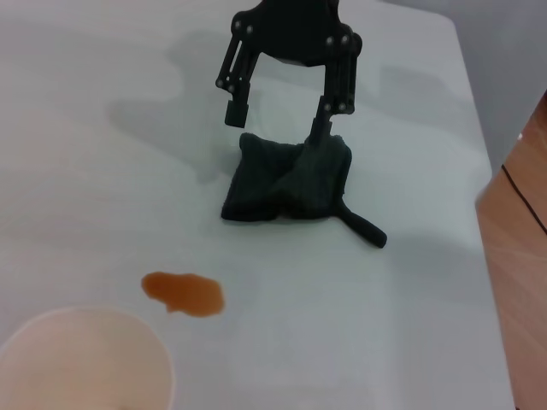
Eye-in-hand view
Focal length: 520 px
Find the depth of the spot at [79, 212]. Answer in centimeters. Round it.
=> About 39cm.
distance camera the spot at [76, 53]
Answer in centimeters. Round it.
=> Roughly 55cm from the viewpoint.
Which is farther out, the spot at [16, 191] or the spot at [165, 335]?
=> That's the spot at [16, 191].
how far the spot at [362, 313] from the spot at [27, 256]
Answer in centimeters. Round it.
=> Best guess: 23cm.
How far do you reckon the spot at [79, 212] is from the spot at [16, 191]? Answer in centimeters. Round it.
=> Approximately 5cm.
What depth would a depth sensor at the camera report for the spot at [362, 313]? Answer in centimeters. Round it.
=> 36cm or so.
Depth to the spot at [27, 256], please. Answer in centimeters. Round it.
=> It's about 35cm away.
